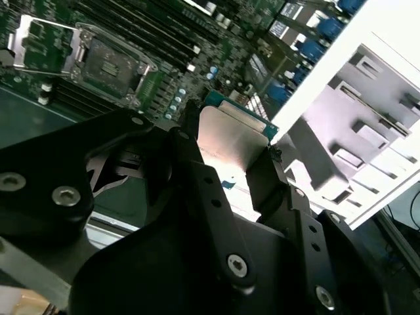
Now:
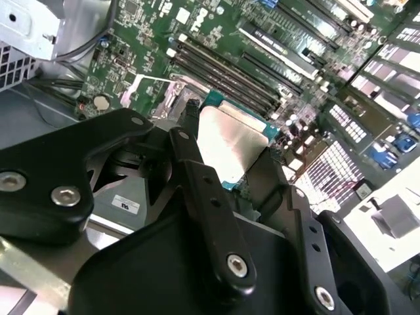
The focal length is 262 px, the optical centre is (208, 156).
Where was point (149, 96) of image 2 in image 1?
[59, 50]
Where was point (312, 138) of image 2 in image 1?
[235, 92]
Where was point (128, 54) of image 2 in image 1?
[26, 0]
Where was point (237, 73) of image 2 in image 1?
[147, 21]
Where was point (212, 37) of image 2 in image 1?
out of view
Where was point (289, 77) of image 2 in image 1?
[203, 25]
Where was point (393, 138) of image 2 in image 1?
[292, 74]
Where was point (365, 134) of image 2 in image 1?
[267, 73]
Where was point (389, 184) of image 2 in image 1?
[278, 117]
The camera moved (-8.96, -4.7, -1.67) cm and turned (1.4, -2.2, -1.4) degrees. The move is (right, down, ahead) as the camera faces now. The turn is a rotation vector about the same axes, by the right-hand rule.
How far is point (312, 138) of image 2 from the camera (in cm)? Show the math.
Match in image 1: (235, 92)
Lens distortion: small
With the camera's turn undone = (235, 92) rotated by (-1.4, 2.2, 1.4) degrees = (247, 99)
Disparity in x = 247 - 312 = -65 px
Pixels from centre = 247 - 208 = 39 px
Depth = (focal length * move right - pixels from centre * move ahead) / disparity = (262 * (-8.96) - 39 * (-1.67)) / (-65) = (-2347.52 - (-65.13)) / (-65) = -2282.39 / (-65) = 35.1 cm
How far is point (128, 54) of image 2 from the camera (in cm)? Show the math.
Match in image 1: (26, 0)
Lens distortion: small
With the camera's turn undone = (26, 0) rotated by (-1.4, 2.2, 1.4) degrees = (47, 8)
Disparity in x = 47 - 128 = -81 px
Pixels from centre = 47 - 208 = -161 px
Depth = (focal length * move right - pixels from centre * move ahead) / disparity = (262 * (-8.96) - (-161) * (-1.67)) / (-81) = (-2347.52 - 268.87) / (-81) = -2616.39 / (-81) = 32.3 cm
